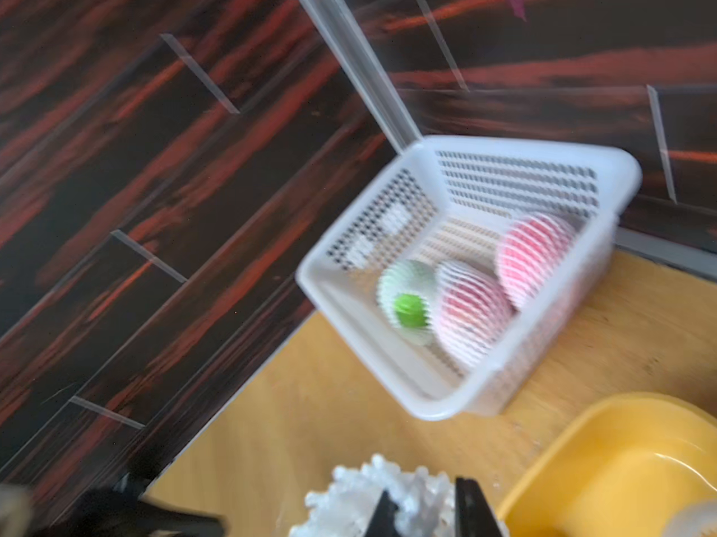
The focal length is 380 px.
Estimate the distance between the camera and the surface at (311, 205). Report lengths in centimeters. -> 69.0
How far off is the surface at (311, 205) from the surface at (684, 0), in centimeters? -> 56.2
Find the distance between the surface at (600, 187) and the camera. Report lengths in centimeters. -> 30.9
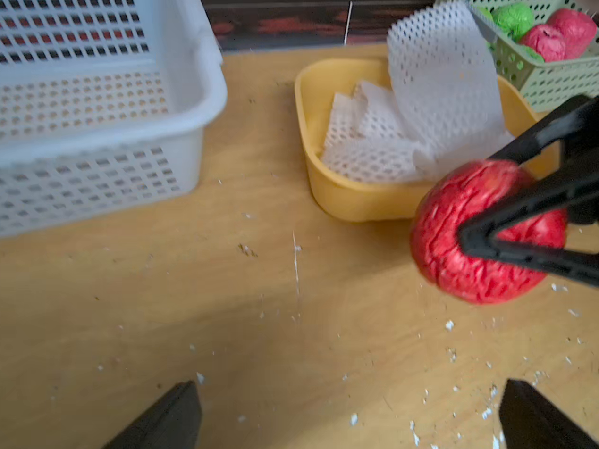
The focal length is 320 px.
Estimate the distance between the camera and the green basket at (566, 78). Report lengths in centimeters. -> 36.3
How far off is the yellow tray at (350, 201) from the surface at (492, 431), in centimeters? -> 18.7
Find the distance between the yellow tray at (350, 201) and the camera. Report lengths in centimeters. -> 26.1
